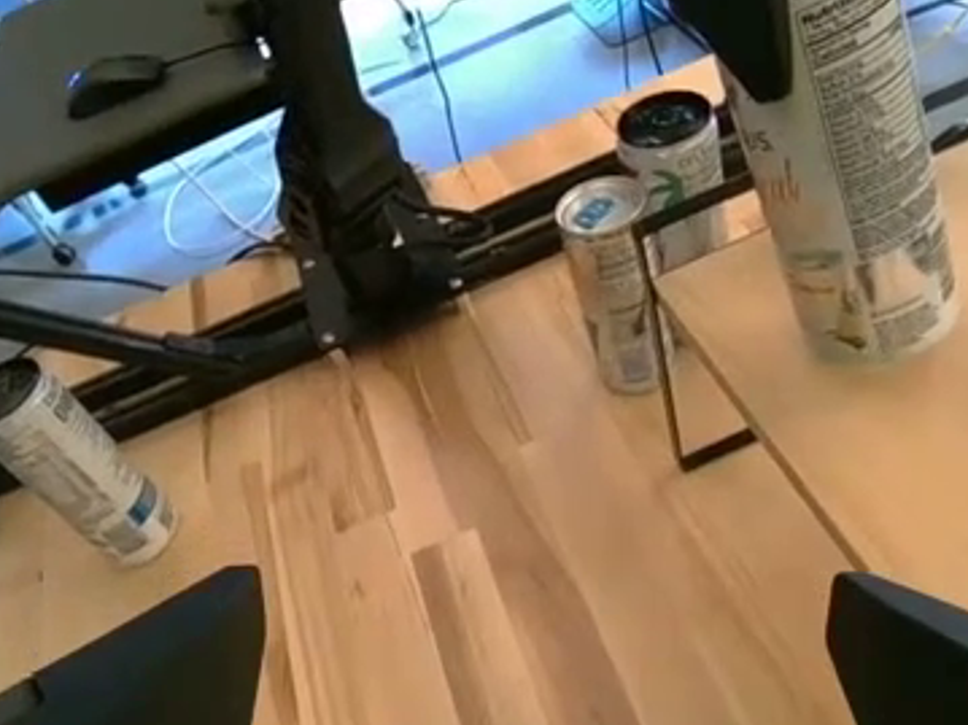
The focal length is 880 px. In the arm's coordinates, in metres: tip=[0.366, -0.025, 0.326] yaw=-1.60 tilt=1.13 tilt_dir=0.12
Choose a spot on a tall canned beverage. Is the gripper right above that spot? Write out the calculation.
Tall canned beverage: pixel (597, 211)
Spot straight below the gripper: below the picture
Gap right in the picture ≈ -0.004 m
Gap up in the picture ≈ 0.382 m
Picture right, in the arm's axes = (cos(yaw), sin(yaw)) = (cos(-1.60), sin(-1.60)) = (-0.029, -1.000)
Picture up, in the arm's axes = (-sin(yaw), cos(yaw)) = (1.000, -0.029)
Move = gap right × picture right + gap up × picture up = -0.004 × (-0.029, -1.000) + 0.382 × (1.000, -0.029) = (0.382, -0.007) m
New position = tip + move = (0.366, -0.025) + (0.382, -0.007) = (0.748, -0.032) m
Length of the move = √(0.382² + (-0.007)²) = 0.382 m
Lined up (within 0.02 m)? 0.382 ≥ 0.02, so no
